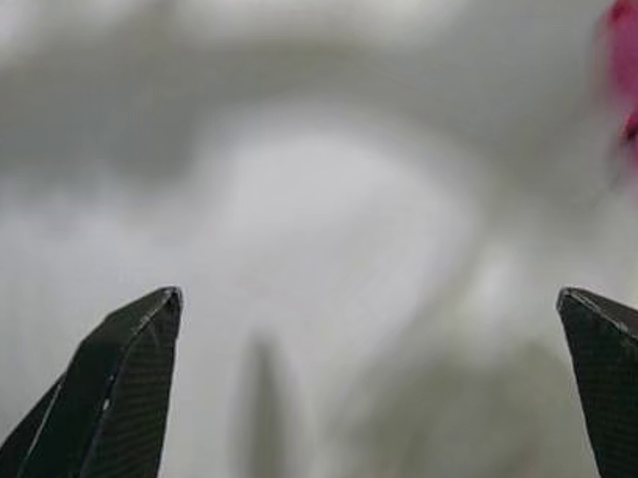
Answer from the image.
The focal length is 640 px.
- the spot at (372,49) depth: 0.21m
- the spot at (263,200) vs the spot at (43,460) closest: the spot at (43,460)
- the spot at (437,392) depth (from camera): 0.17m
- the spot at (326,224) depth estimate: 0.19m
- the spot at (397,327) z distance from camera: 0.18m
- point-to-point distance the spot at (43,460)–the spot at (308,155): 0.14m
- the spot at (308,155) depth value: 0.20m
